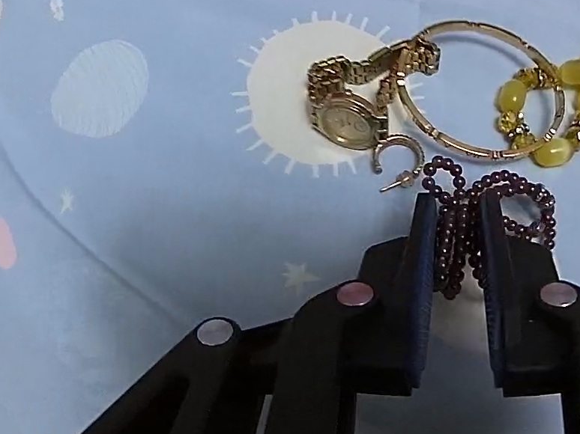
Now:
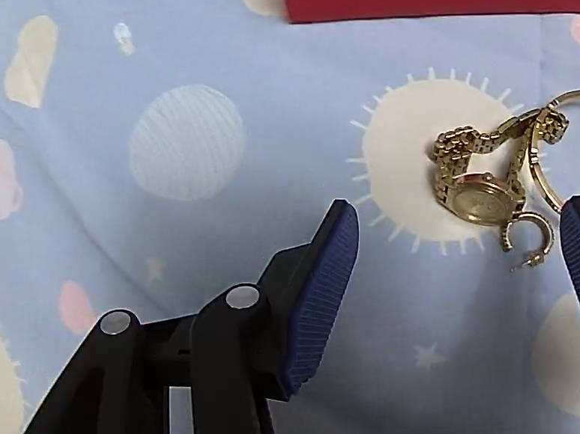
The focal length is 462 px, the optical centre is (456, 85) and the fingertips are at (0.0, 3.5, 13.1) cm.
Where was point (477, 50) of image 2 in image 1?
out of view
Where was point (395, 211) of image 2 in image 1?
[272, 137]
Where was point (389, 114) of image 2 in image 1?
[273, 53]
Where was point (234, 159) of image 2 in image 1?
[138, 98]
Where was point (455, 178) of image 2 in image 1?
[323, 100]
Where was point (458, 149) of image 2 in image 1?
[329, 75]
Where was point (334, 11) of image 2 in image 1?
out of view
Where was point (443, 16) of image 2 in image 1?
out of view
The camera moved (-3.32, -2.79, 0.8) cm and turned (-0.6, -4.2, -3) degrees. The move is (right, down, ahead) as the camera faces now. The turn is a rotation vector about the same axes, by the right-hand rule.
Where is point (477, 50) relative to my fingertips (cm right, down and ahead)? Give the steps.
Same point in image 1: out of view, so can't triangulate
Estimated depth ≈ 18.4 cm
Right of the camera = (x - centre x) * depth / focal length = (477 - 456) * 18.4 / 462 = 0.8 cm
Down from the camera = (y - centre y) * depth / focal length = (50 - 85) * 18.4 / 462 = -1.4 cm
From the fingertips = (right, down, depth) - fingertips = (0.8, -1.4, 18.4) - (0.0, 3.5, 13.1) = (0.8, -4.9, 5.3) cm
Is that point where the fingertips would close? no
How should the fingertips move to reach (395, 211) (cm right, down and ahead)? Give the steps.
Same point in image 1: (272, 137)
Lens distortion: large, but it mostly cancels out here
Without the rotation = (272, 137) rotated by (0.6, 4.2, 3) degrees = (308, 122)
Parallax in y = 122 - 211 = -89 px
Pixels from centre = 122 - 85 = 37 px
Depth = (focal length * move down - pixels from centre * move ahead) / parallax = (462 * (-2.79) - 37 * 0.8) / (-89) = (-1288.98 - 29.6) / (-89) = -1318.58 / (-89) = 14.8 cm
Right of the camera ≈ -2.0 cm
Down from the camera ≈ 4.2 cm
From the fingertips = (right, down, depth) - fingertips = (-2.0, 4.2, 14.8) - (0.0, 3.5, 13.1) = (-2.0, 0.7, 1.7) cm
Is that point where the fingertips would close? no
